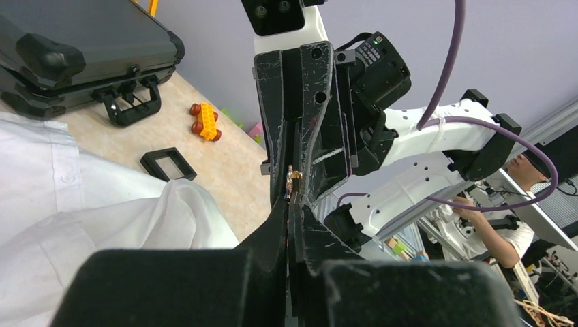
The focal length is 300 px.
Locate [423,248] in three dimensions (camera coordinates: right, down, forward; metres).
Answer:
(0.516, 0.340, 1.164)

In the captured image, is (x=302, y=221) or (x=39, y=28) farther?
(x=39, y=28)

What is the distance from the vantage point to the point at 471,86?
74.7 centimetres

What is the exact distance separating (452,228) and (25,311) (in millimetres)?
1545

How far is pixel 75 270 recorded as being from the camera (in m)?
0.211

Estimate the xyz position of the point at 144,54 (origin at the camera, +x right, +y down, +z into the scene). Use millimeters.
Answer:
(-264, -192, 516)

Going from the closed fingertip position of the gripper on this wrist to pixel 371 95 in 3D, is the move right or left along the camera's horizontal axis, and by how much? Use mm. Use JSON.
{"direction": "right", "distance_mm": 76}

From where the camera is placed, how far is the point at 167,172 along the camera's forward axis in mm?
516

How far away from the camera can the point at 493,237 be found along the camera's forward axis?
1.280m

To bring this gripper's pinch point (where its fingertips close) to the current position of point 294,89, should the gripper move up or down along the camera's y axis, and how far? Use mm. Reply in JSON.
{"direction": "up", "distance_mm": 74}

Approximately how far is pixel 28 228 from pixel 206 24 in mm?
682

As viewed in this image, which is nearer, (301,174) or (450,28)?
(301,174)

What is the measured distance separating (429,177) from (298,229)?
1.529 feet

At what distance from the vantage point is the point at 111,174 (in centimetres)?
42.9

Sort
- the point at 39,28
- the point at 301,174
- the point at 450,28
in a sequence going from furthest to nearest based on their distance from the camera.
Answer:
the point at 450,28 > the point at 39,28 > the point at 301,174

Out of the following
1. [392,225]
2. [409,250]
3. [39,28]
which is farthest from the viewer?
[409,250]

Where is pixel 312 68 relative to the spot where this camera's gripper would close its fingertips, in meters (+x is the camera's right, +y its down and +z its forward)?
(0.013, -0.084, 0.050)

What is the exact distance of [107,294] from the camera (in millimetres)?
30

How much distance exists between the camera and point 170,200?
24.8cm

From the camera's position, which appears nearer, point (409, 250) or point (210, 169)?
point (210, 169)

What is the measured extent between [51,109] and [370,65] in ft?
1.409

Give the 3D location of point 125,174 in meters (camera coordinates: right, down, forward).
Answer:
(-0.255, 0.016, 0.445)

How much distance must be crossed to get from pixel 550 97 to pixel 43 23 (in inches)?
40.76

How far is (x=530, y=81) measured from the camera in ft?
2.368

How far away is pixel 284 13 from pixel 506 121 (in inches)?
14.27

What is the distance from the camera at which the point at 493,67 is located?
71.9 cm

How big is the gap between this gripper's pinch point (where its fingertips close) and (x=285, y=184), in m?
0.022
